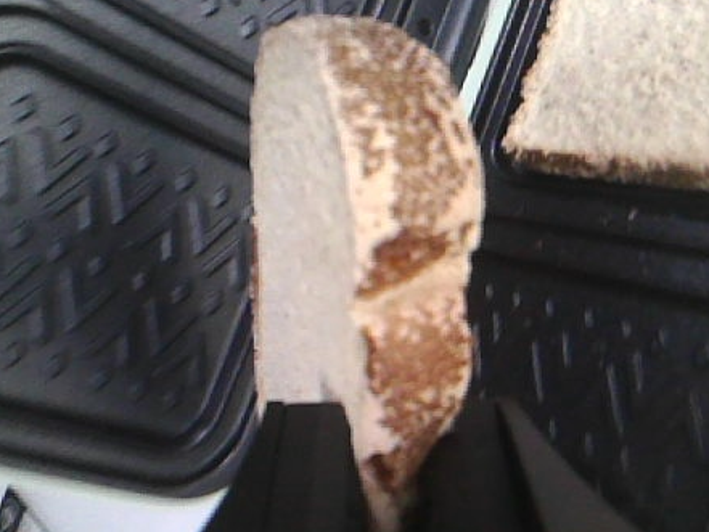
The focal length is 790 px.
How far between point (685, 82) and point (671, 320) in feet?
0.221

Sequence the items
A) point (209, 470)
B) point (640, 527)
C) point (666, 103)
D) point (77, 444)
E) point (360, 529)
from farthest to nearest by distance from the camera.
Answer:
point (209, 470), point (77, 444), point (666, 103), point (640, 527), point (360, 529)

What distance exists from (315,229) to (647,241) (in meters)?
0.137

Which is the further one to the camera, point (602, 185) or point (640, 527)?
point (602, 185)

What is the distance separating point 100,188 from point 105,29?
48mm

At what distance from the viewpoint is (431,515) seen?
0.100 m

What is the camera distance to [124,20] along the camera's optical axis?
244 mm

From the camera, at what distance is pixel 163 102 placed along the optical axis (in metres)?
0.250

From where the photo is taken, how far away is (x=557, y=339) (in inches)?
9.24

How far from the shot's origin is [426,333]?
0.352 ft

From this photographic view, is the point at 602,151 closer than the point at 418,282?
No

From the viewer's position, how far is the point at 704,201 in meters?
0.212

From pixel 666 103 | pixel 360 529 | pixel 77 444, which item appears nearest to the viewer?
pixel 360 529

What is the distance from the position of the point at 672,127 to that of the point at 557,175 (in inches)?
1.60

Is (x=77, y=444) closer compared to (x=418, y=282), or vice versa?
(x=418, y=282)

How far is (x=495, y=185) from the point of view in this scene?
26.7 cm

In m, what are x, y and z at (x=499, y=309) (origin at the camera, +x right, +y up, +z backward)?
(0.046, -0.014, -0.252)

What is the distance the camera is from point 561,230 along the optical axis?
0.799 ft

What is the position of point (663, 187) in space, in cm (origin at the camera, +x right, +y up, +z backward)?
(8.8, 2.2, -22.4)

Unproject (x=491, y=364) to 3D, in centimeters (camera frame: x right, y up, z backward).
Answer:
(4.3, -3.1, -24.8)

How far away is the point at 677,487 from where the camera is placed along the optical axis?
0.196m

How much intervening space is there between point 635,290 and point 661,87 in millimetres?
59
